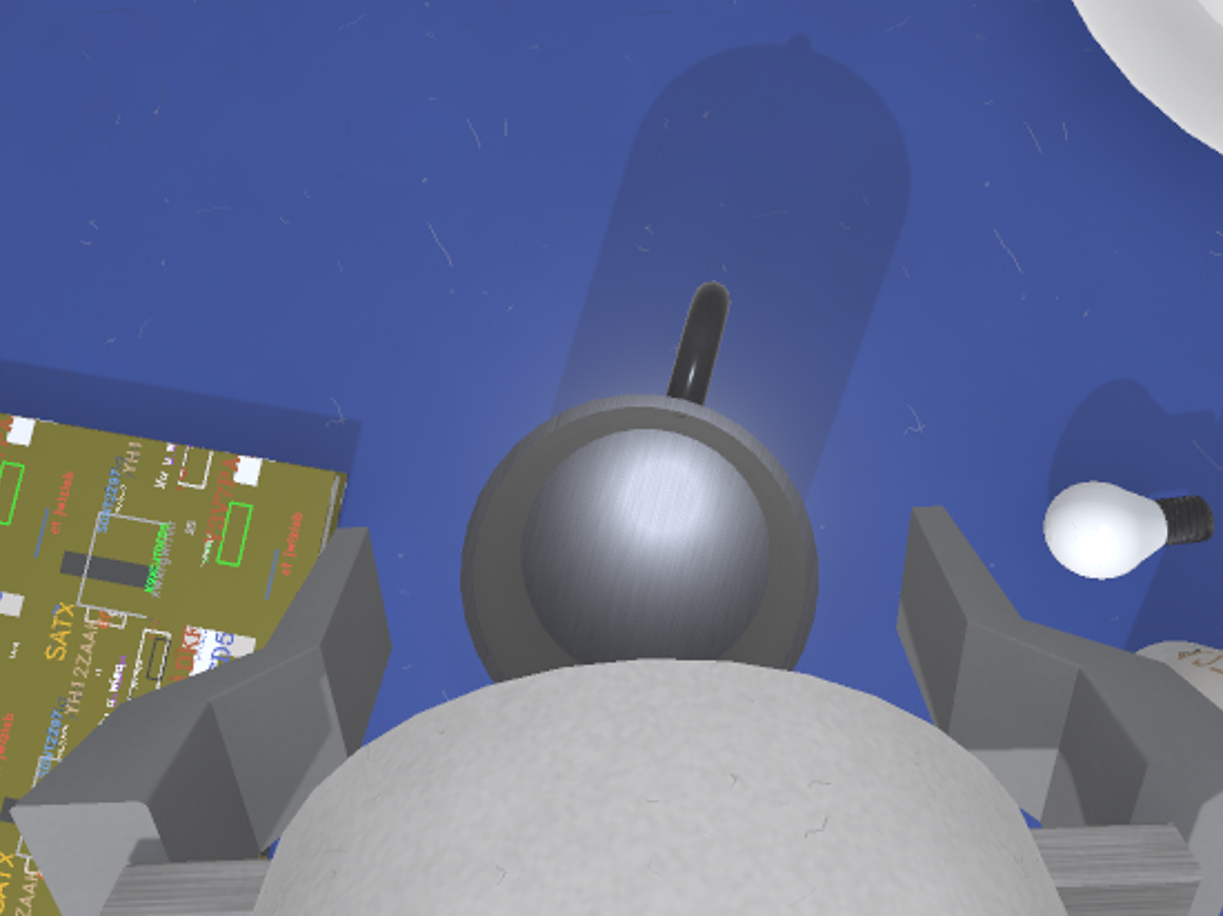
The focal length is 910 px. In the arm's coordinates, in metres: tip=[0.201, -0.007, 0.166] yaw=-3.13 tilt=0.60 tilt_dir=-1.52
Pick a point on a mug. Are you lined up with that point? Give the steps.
Mug: at (641, 534)
Going straight down, the gripper lands at: (654, 535)
Offset right in the picture: about -0.004 m
Offset up in the picture: about 0.000 m
Picture right, in the arm's axes = (cos(yaw), sin(yaw)) = (cos(-3.13), sin(-3.13)) = (-1.000, -0.012)
Picture up, in the arm's axes = (-sin(yaw), cos(yaw)) = (0.012, -1.000)
Move = offset right * picture right + offset up * picture up = -0.004 * (-1.000, -0.012) + 0.000 * (0.012, -1.000) = (0.004, 0.000) m
New position = tip + move = (0.201, -0.007) + (0.004, 0.000) = (0.205, -0.007) m
Length of the move = sqrt(0.004^2 + 0.000^2) = 0.004 m
Lined up (within 0.02 m)? 0.004 < 0.02, so yes
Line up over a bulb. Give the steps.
Bulb: at (1119, 528)
Going straight down, the gripper lands at: (654, 535)
Offset right in the picture: about 0.130 m
Offset up in the picture: about -0.002 m
Picture right, in the arm's axes = (cos(yaw), sin(yaw)) = (cos(-3.13), sin(-3.13)) = (-1.000, -0.012)
Picture up, in the arm's axes = (-sin(yaw), cos(yaw)) = (0.012, -1.000)
Move = offset right * picture right + offset up * picture up = 0.130 * (-1.000, -0.012) + (-0.002) * (0.012, -1.000) = (-0.130, 0.000) m
New position = tip + move = (0.201, -0.007) + (-0.130, 0.000) = (0.071, -0.007) m
Length of the move = sqrt((-0.130)^2 + 0.000^2) = 0.130 m
Lined up before the move (within 0.02 m)? 0.130 >= 0.02, so no
